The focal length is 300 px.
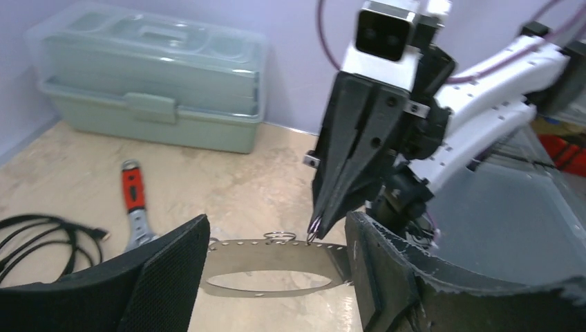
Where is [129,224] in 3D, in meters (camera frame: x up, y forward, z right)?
(-0.097, 0.514, -0.293)

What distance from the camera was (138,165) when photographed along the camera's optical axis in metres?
0.601

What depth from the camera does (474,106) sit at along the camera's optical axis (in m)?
0.394

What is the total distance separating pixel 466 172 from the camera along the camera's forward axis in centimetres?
78.9

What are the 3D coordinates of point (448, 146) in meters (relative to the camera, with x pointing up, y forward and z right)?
(0.035, 0.473, 0.242)

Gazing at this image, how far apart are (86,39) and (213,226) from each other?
40.0 cm

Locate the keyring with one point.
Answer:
(279, 240)

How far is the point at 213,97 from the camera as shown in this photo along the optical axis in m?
0.578

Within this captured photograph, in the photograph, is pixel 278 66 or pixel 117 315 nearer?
pixel 117 315

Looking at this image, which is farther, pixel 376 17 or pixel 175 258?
pixel 376 17

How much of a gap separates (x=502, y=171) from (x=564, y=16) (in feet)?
1.288

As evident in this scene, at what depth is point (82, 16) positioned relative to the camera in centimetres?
57.1

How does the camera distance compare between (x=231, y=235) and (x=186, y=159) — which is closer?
(x=231, y=235)

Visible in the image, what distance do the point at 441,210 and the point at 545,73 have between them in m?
0.360

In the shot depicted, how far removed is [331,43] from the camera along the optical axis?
2.241ft

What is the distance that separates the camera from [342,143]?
0.227 meters

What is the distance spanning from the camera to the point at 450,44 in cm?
64.2

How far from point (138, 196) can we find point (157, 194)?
0.035 meters
